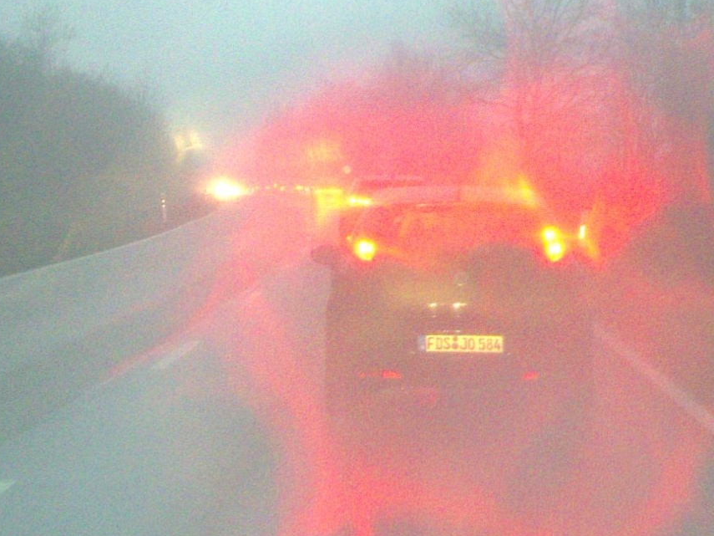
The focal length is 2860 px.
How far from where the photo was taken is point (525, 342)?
1658cm

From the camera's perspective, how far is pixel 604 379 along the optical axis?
16500mm

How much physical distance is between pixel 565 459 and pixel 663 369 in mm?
771

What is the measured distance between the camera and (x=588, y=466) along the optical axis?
16.7 meters

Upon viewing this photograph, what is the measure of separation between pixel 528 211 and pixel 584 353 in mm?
886

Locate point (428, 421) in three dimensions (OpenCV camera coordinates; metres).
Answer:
(0.42, 0.88, 16.63)

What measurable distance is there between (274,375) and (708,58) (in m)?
50.4

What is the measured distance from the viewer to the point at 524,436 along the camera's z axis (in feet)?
54.4

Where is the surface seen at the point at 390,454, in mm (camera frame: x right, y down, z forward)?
(194, 1072, 16585)

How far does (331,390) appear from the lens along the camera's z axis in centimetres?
1657

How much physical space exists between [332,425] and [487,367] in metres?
0.96

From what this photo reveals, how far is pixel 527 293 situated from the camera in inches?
655

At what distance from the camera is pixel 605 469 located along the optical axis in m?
16.5

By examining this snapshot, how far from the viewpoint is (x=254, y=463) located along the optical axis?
54.1ft

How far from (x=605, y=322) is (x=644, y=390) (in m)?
0.46

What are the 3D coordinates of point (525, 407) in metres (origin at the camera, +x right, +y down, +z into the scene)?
(0.98, 0.80, 16.61)

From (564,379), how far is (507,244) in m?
0.85

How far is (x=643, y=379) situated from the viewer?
54.5 ft
